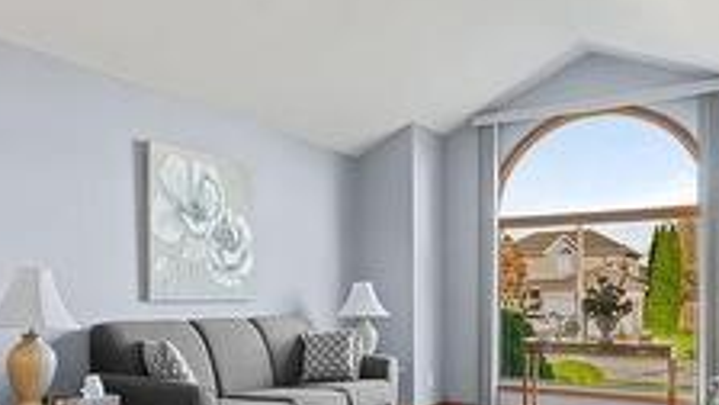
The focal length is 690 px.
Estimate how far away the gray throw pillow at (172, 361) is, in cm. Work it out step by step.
Opposite edges: (141, 342), (197, 382)
Real size ~ 37.0 cm
Size in pixels = sqrt((197 - 141)**2 + (382 - 342)**2) = 69 px
Distance from the camera = focal length * real size / size in pixels = 690 * 37.0 / 69 = 370.0 cm
